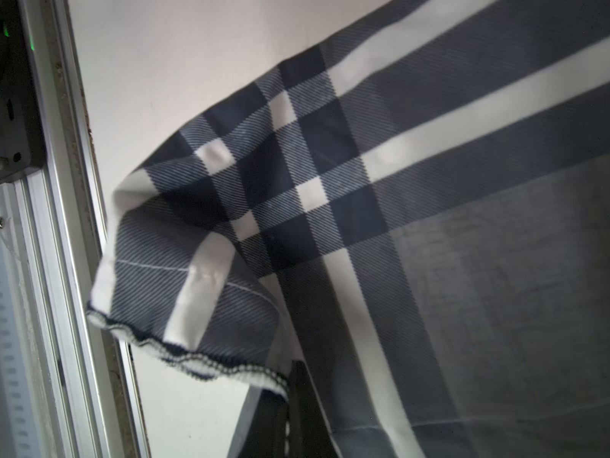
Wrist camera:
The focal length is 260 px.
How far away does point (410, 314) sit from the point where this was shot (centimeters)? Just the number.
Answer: 11.8
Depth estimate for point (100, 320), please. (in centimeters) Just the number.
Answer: 8.5
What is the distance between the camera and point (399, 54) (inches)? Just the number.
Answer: 4.3
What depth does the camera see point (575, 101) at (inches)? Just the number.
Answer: 3.9
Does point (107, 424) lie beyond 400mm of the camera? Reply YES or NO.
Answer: NO.
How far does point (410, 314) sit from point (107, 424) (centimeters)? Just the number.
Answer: 23.8
